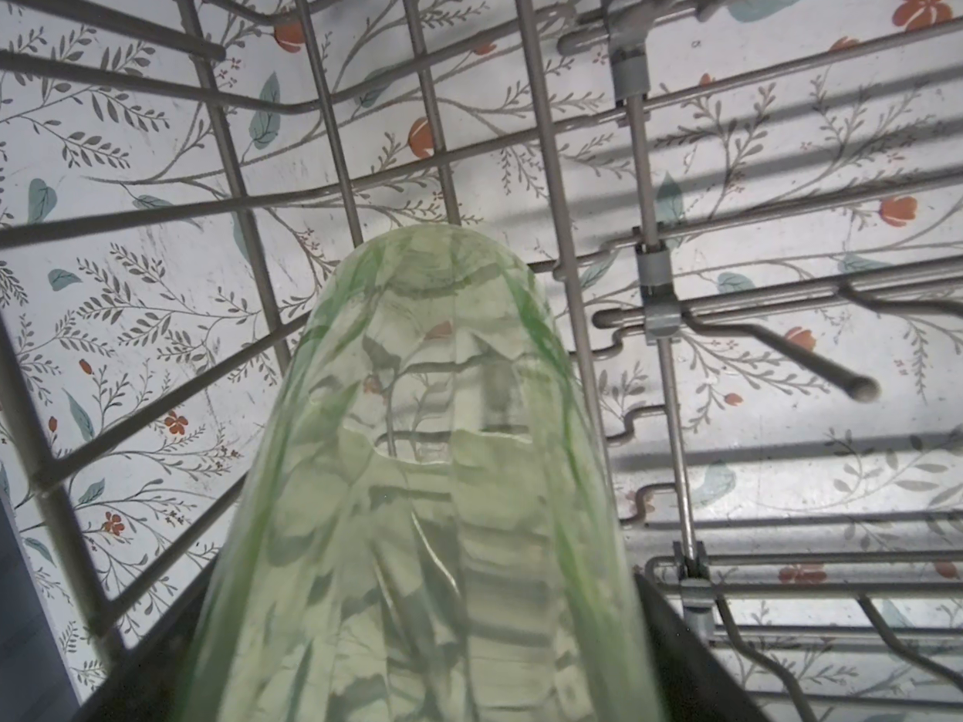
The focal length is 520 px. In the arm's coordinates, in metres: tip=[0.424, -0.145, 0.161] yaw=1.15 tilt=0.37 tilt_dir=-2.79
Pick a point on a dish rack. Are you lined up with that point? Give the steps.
Dish rack: at (887, 285)
Going straight down, the gripper lands at: (506, 359)
Gap right in the picture ≈ 0.136 m
Gap up in the picture ≈ 0.037 m
Picture right, in the arm's axes = (cos(yaw), sin(yaw)) = (cos(1.15), sin(1.15)) = (0.408, 0.913)
Picture up, in the arm's axes = (-sin(yaw), cos(yaw)) = (-0.913, 0.408)
Move = gap right * picture right + gap up * picture up = 0.136 * (0.408, 0.913) + 0.037 * (-0.913, 0.408) = (0.022, 0.139) m
Target = tip + move = (0.424, -0.145) + (0.022, 0.139) = (0.446, -0.006) m
Distance to move = sqrt(0.022^2 + 0.139^2) = 0.141 m
Lined up (within 0.02 m)? 0.141 >= 0.02, so no
